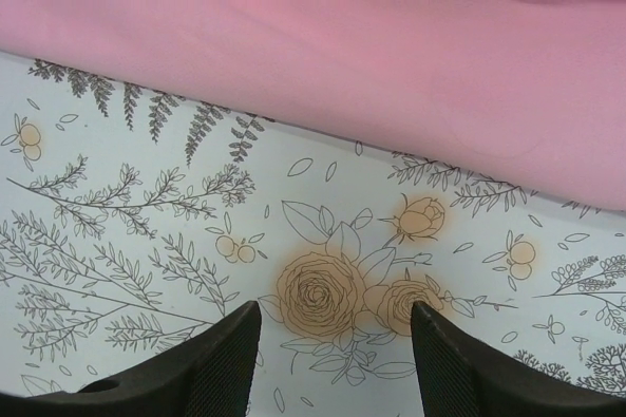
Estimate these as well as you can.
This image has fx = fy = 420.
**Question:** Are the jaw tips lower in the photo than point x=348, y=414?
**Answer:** No

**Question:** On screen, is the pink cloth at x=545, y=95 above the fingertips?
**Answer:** Yes

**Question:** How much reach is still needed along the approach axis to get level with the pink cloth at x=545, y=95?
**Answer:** Approx. 6.9 centimetres

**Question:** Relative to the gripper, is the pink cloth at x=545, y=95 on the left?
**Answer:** No

